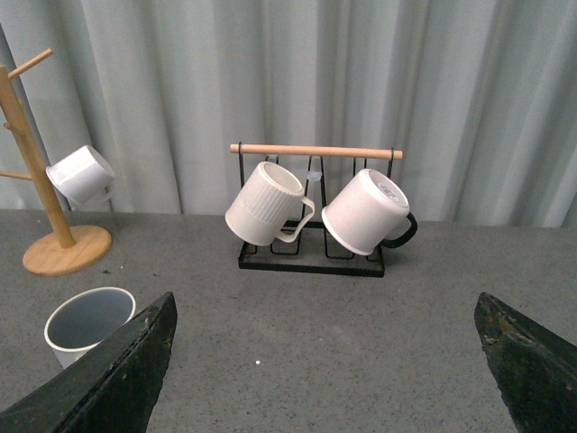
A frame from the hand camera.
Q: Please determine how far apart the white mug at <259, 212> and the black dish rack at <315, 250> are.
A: 0.152 m
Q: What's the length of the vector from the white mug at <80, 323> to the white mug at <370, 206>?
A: 0.355 m
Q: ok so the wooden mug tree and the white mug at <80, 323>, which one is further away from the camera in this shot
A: the wooden mug tree
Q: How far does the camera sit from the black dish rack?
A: 0.598 m
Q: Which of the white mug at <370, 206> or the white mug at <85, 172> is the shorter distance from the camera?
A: the white mug at <370, 206>
